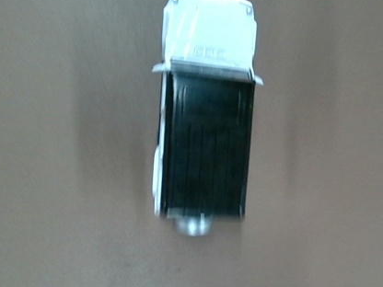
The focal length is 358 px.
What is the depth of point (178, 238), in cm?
22.5
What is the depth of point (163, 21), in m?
0.20
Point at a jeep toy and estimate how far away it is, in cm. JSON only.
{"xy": [206, 153], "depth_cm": 17.0}
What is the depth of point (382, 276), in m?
0.26
